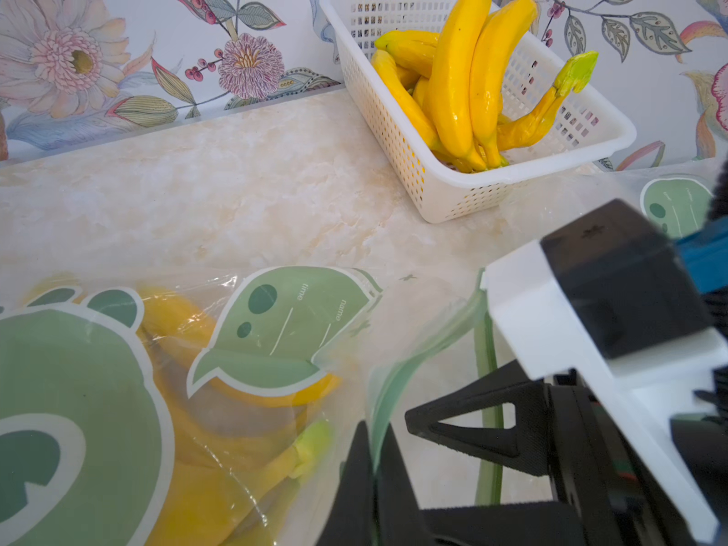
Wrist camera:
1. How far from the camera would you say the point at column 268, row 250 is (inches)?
12.5 inches.
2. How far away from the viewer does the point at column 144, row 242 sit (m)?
0.308 meters.
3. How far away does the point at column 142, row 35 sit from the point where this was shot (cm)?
33.7 centimeters.
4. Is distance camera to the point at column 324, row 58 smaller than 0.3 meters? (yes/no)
No.
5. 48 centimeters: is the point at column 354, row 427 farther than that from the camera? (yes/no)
No.
